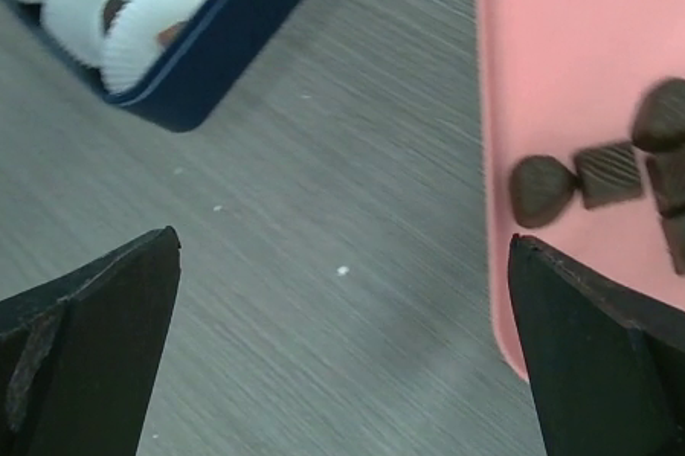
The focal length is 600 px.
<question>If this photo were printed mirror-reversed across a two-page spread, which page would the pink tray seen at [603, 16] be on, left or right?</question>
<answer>Left</answer>
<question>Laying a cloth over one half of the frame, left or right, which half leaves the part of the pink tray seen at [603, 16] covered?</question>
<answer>Right</answer>
